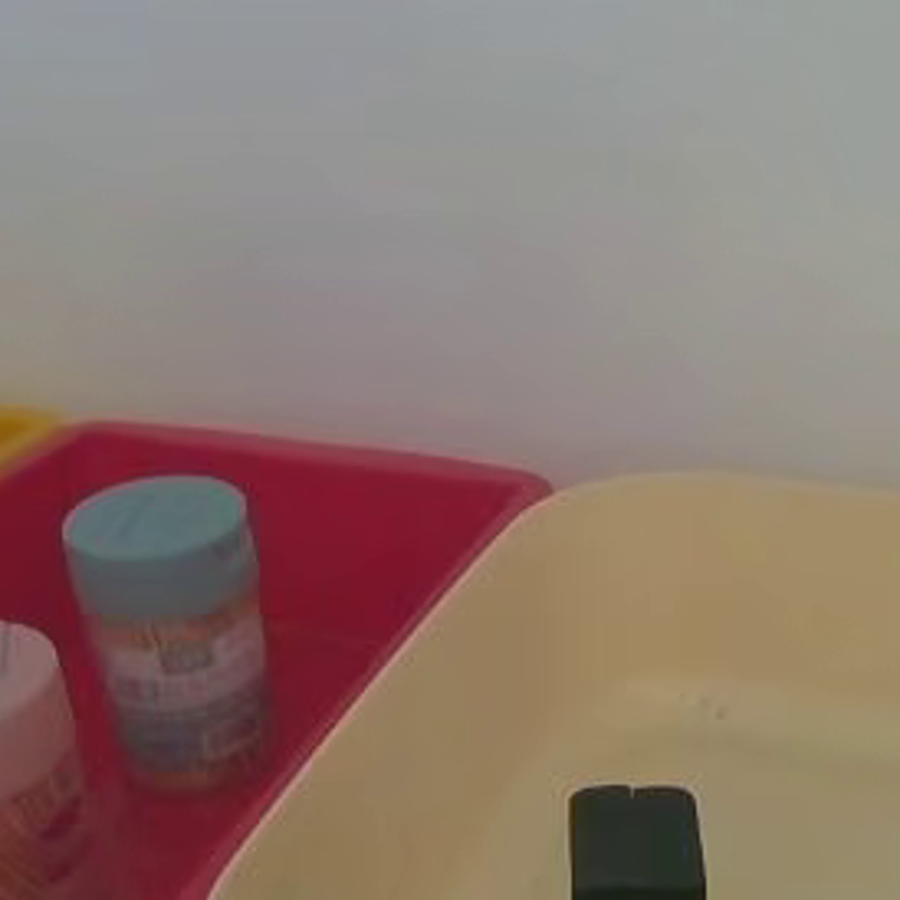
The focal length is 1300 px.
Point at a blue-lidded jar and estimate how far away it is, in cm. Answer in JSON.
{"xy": [162, 563], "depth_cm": 33.2}
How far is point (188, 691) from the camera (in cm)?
35.1
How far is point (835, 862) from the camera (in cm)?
35.1
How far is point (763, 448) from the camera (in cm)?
42.8
